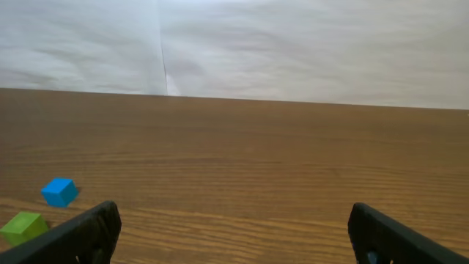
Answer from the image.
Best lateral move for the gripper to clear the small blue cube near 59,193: right.
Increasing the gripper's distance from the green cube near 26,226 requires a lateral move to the right.
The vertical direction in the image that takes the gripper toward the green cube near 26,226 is down.
